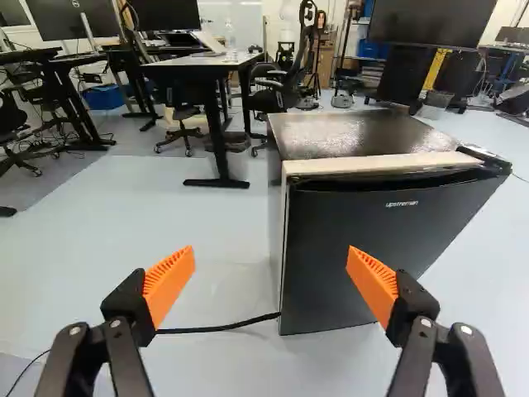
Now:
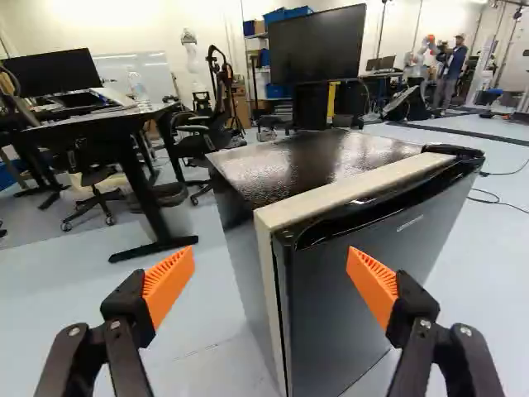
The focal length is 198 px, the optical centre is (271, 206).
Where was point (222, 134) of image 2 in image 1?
[295, 93]
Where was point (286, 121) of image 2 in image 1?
[370, 88]
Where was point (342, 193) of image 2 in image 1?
[350, 165]
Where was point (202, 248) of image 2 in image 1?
[250, 193]
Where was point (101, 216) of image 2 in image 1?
[183, 147]
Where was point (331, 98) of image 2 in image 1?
[435, 68]
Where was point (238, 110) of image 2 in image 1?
[320, 66]
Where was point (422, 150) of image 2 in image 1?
[456, 149]
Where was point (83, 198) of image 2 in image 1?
[172, 129]
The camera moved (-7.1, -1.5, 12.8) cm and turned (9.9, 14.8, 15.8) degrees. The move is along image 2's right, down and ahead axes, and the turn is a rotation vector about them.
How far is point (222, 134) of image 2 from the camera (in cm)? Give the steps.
Match in image 1: (295, 93)
Lens distortion: small
With the camera's turn undone = (295, 93) rotated by (-9.9, -14.8, -15.8) degrees = (219, 137)
Disparity in x = 219 - 222 = -3 px, too small to triangulate
Estimated depth ≈ 167.9 cm
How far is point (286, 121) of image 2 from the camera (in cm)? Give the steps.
Match in image 1: (370, 88)
Lens distortion: small
With the camera's turn undone = (370, 88) rotated by (-9.9, -14.8, -15.8) degrees = (282, 124)
Disparity in x = 282 - 286 = -4 px, too small to triangulate
Estimated depth ≈ 424.4 cm
